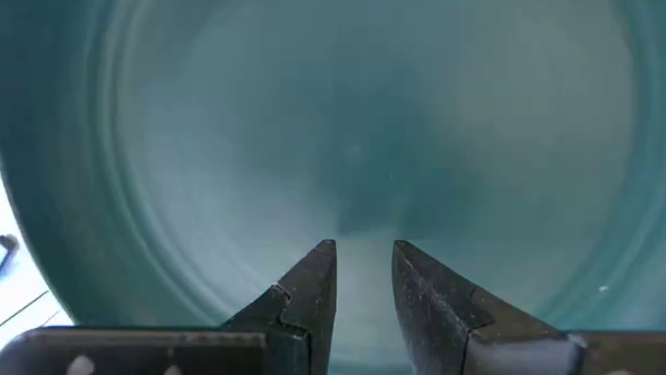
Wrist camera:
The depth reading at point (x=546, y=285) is 111 millimeters.
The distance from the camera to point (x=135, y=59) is 108 millimeters.
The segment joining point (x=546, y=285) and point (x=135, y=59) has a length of 143 millimeters.
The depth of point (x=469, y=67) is 99 millimeters.
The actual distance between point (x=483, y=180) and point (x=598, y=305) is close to 53 millimeters.
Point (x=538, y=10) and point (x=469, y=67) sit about 21 millimeters from each other.
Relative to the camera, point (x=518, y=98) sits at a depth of 100 millimeters.
